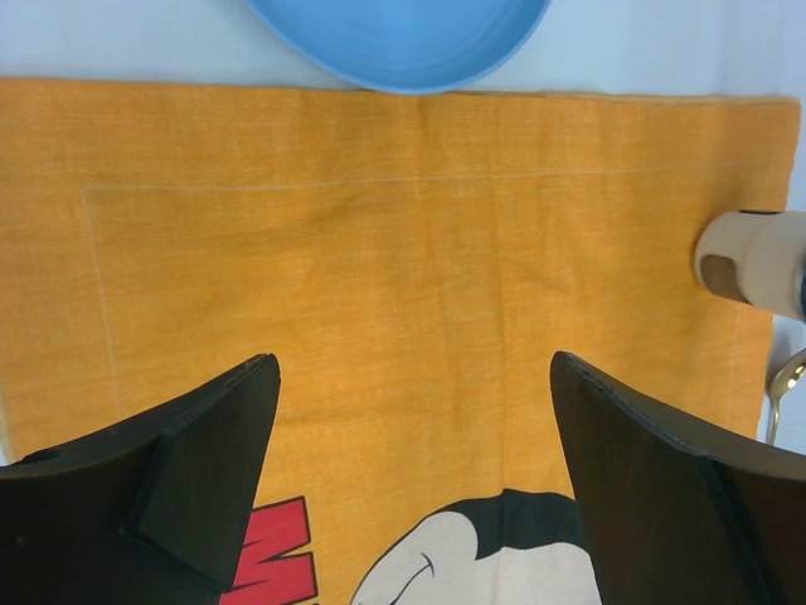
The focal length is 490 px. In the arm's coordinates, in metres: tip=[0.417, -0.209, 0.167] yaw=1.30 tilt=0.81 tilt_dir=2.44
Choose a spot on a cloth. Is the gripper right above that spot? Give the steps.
Cloth: at (412, 246)
Spot straight below the gripper: (316, 301)
Error right in the picture ≈ 0.058 m
Error up in the picture ≈ 0.030 m
Picture right, in the arm's axes = (cos(yaw), sin(yaw)) = (cos(1.30), sin(1.30)) = (0.267, 0.964)
Picture up, in the arm's axes = (-sin(yaw), cos(yaw)) = (-0.964, 0.267)
Move = error right × picture right + error up × picture up = 0.058 × (0.267, 0.964) + 0.030 × (-0.964, 0.267) = (-0.013, 0.064) m
Goal = tip + move = (0.417, -0.209) + (-0.013, 0.064) = (0.404, -0.145) m
Distance to move = √((-0.013)² + 0.064²) = 0.065 m
Lined up (within 0.02 m)? 0.065 ≥ 0.02, so no
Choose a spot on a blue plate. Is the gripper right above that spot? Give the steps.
Blue plate: at (416, 47)
Spot straight below the gripper: (316, 301)
Error right in the picture ≈ 0.057 m
Error up in the picture ≈ 0.139 m
Picture right, in the arm's axes = (cos(yaw), sin(yaw)) = (cos(1.30), sin(1.30)) = (0.267, 0.964)
Picture up, in the arm's axes = (-sin(yaw), cos(yaw)) = (-0.964, 0.267)
Move = error right × picture right + error up × picture up = 0.057 × (0.267, 0.964) + 0.139 × (-0.964, 0.267) = (-0.119, 0.092) m
Goal = tip + move = (0.417, -0.209) + (-0.119, 0.092) = (0.298, -0.117) m
Distance to move = √((-0.119)² + 0.092²) = 0.150 m
Lined up (within 0.02 m)? 0.150 ≥ 0.02, so no
